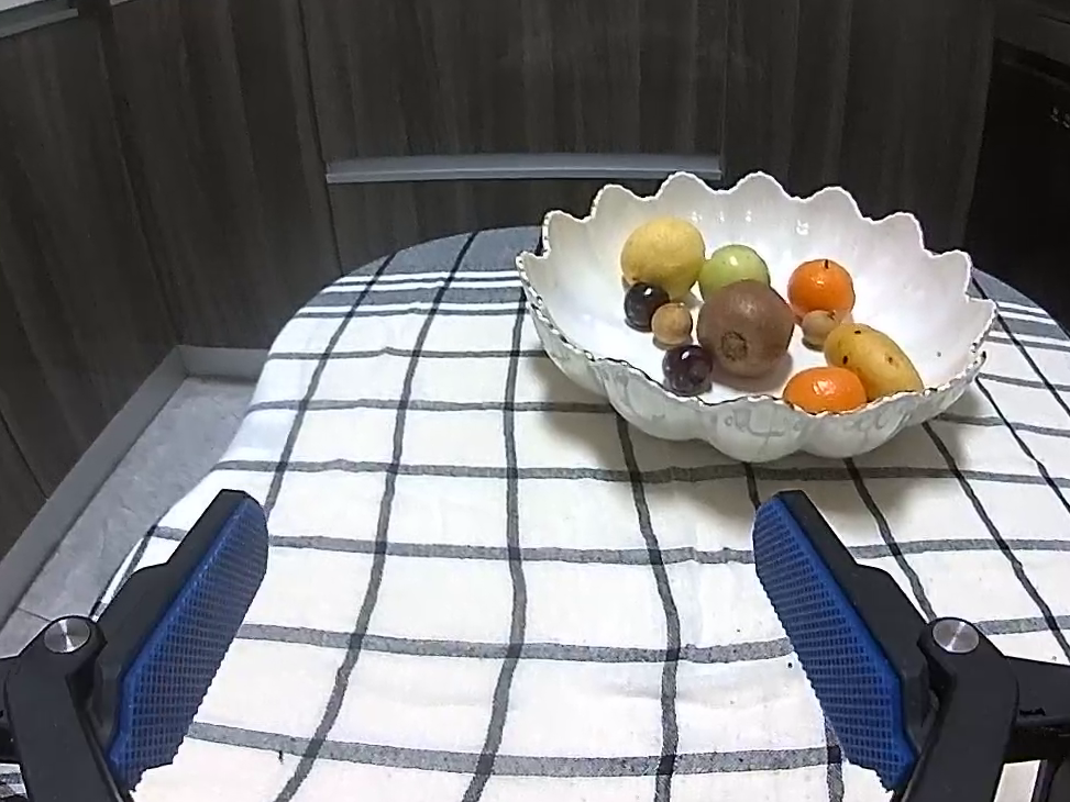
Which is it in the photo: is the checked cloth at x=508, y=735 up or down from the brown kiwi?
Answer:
down
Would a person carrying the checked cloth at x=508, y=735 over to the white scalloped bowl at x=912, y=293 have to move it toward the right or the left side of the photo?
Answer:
right
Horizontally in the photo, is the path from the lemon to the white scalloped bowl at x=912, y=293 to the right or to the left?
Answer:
right
